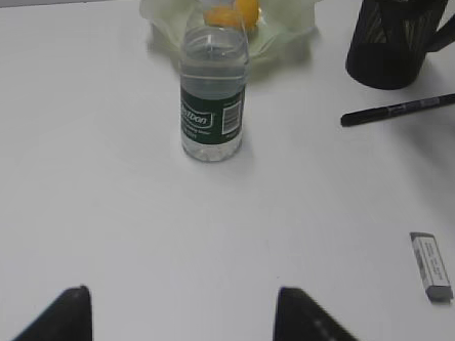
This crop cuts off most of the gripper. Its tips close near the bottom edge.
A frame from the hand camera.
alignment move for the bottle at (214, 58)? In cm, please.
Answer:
Right by 3.1 cm / up by 2.9 cm
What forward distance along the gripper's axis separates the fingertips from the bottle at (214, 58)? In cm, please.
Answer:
31.2 cm
